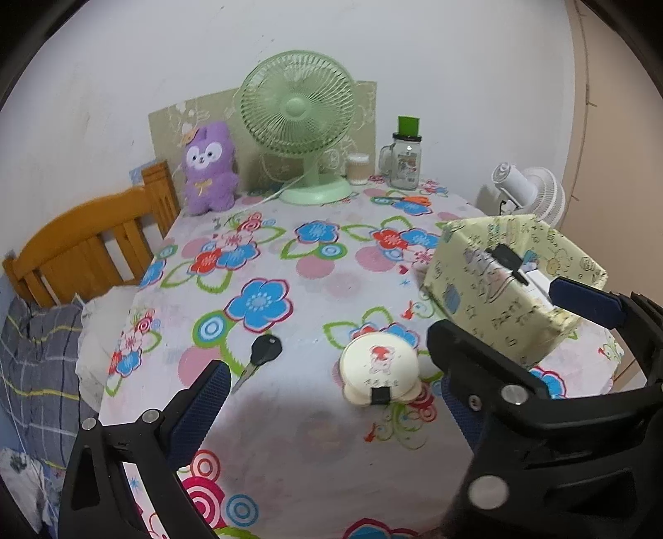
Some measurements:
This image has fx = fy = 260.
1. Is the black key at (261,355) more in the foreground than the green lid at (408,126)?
Yes.
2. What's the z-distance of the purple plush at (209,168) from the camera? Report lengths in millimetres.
About 466mm.
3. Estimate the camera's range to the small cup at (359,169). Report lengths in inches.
About 23.0in.
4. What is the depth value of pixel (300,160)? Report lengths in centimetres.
About 60.5cm.
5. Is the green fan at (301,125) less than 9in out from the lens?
No.
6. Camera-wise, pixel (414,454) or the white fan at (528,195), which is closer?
Pixel (414,454).
